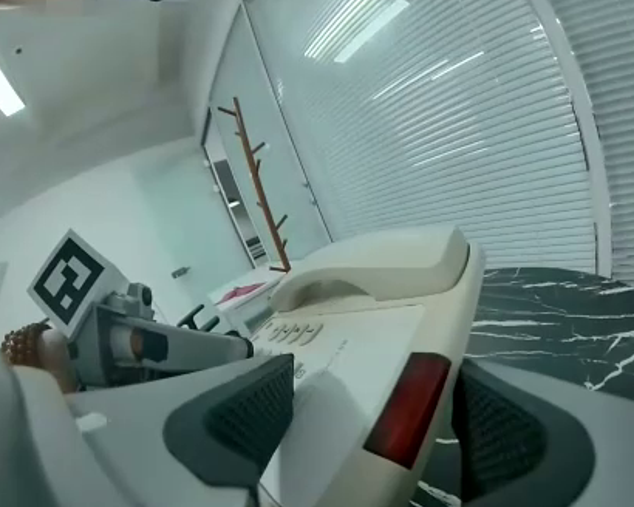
Given 1200 millimetres, is the spot at pixel column 393, row 197 nearer the camera than that? Yes or no? Answer: Yes.
Along the viewing direction, how far away is the telephone located at column 347, row 385? Report lengths in millimeters. (Use "not visible" if it's out of view.) Answer: 83 millimetres.
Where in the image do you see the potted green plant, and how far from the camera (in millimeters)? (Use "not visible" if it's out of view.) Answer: not visible
